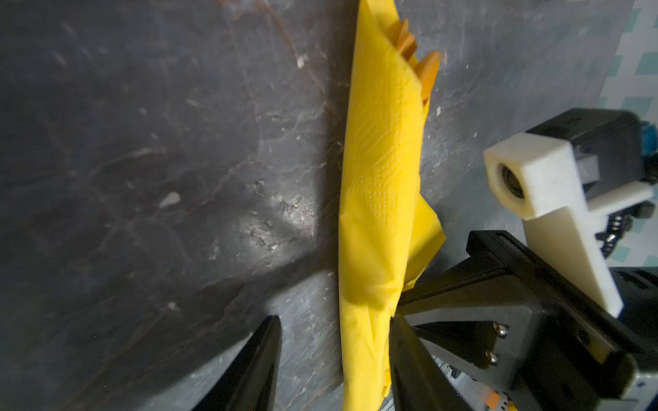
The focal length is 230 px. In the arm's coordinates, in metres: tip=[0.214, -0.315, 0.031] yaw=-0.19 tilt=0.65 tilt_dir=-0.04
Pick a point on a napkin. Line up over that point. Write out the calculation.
Napkin: pixel (380, 199)
Where the gripper would land: (304, 298)
Gap right in the picture ≈ 0.019 m
Gap up in the picture ≈ 0.050 m
Picture right, in the arm's axes = (cos(yaw), sin(yaw)) = (cos(-0.19), sin(-0.19)) = (0.982, -0.189)
Picture up, in the arm's axes = (-sin(yaw), cos(yaw)) = (0.189, 0.982)
Move = gap right × picture right + gap up × picture up = 0.019 × (0.982, -0.189) + 0.050 × (0.189, 0.982) = (0.028, 0.046) m
Target = tip + move = (0.214, -0.315) + (0.028, 0.046) = (0.242, -0.269) m
Length of the move = √(0.028² + 0.046²) = 0.054 m
Lined up to begin with (within 0.02 m)? 0.054 ≥ 0.02, so no
